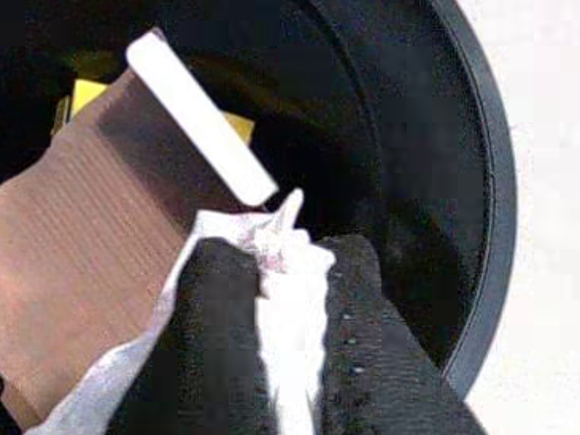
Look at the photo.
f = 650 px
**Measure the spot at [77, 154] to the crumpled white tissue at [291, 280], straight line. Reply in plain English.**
In the real scene, the spot at [77, 154] and the crumpled white tissue at [291, 280] are separated by 27.2cm, point to point.

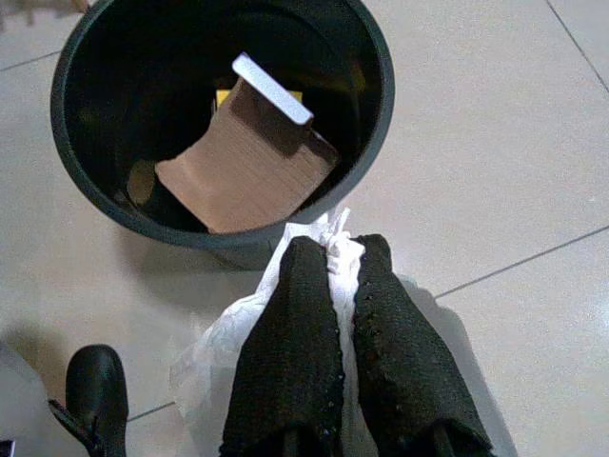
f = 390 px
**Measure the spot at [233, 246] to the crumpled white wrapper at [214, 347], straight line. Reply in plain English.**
In the real scene, the spot at [233, 246] and the crumpled white wrapper at [214, 347] are separated by 15.2cm, point to point.

